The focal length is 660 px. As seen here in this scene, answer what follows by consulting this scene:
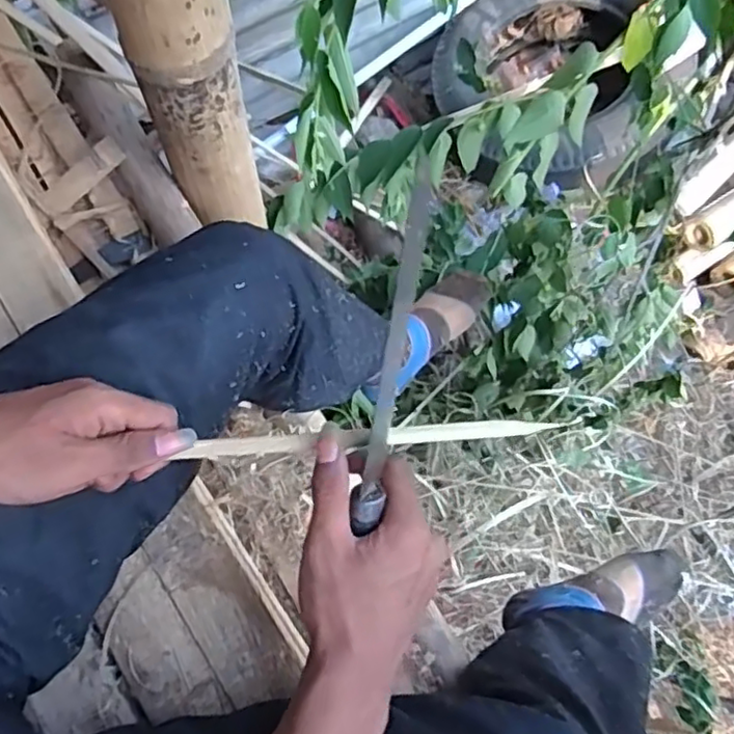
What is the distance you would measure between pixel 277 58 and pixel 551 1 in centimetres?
61.7

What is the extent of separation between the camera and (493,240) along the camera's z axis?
3.408 ft

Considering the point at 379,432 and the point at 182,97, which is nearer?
the point at 379,432

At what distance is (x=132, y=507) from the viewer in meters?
0.40

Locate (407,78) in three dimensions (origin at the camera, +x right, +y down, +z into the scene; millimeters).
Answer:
(101, -718, 1637)

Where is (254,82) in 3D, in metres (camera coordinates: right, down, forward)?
(-0.233, -0.590, 1.363)

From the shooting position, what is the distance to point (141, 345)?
40.8 centimetres

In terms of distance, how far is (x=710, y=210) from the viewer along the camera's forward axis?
3.922 feet

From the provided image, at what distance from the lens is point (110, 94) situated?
0.63 m

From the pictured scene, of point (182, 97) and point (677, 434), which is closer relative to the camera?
point (182, 97)

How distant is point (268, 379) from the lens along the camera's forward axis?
19.99 inches

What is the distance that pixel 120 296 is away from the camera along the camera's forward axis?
426mm

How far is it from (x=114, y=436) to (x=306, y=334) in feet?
0.67

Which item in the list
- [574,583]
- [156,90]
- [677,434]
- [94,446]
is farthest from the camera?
[677,434]

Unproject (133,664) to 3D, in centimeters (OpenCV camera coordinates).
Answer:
(-15.3, 19.5, 43.4)

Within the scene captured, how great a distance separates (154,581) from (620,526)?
0.90 metres

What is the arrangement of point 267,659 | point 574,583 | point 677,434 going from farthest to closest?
point 677,434
point 574,583
point 267,659

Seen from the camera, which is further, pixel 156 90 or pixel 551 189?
pixel 551 189

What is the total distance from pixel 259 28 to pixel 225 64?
89.9 centimetres

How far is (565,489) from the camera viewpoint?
3.709 ft

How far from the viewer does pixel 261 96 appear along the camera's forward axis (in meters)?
1.38

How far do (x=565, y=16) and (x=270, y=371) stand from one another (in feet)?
4.42

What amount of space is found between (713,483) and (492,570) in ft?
1.51
